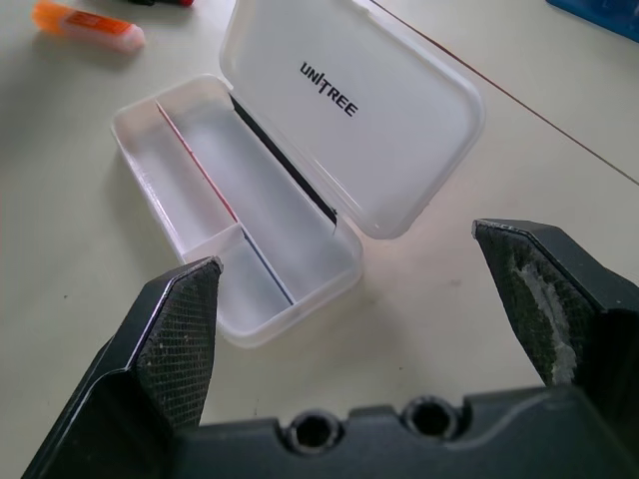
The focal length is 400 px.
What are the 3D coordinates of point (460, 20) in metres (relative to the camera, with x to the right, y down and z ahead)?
(0.129, -0.193, 0.343)

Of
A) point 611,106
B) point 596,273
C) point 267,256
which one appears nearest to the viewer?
point 596,273

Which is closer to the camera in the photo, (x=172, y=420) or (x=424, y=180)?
(x=172, y=420)

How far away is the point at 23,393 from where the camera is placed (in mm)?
191

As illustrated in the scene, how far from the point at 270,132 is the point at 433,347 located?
160 mm

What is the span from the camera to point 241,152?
26.4 centimetres

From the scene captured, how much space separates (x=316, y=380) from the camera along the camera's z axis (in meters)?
0.19

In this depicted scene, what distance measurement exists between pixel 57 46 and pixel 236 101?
18.2 centimetres

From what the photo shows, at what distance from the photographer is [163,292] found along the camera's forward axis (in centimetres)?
7.6

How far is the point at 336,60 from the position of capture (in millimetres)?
224

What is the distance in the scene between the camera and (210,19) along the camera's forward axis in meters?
0.34

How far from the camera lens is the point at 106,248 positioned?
0.756 ft

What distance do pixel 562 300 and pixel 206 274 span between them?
7.6 cm

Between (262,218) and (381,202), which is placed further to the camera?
(262,218)

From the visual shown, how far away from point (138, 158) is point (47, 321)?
0.12 metres

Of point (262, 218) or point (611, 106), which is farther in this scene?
point (611, 106)

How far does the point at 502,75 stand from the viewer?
307 mm

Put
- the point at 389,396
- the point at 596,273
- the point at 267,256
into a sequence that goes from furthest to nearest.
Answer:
the point at 267,256 > the point at 389,396 > the point at 596,273

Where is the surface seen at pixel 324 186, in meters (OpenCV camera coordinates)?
(0.006, -0.031, 0.227)

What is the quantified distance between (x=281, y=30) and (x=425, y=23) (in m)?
0.16

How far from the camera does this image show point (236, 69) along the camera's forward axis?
0.28 meters

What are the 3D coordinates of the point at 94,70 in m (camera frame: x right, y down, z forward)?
(-0.176, -0.136, 0.312)

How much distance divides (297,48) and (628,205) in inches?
9.07
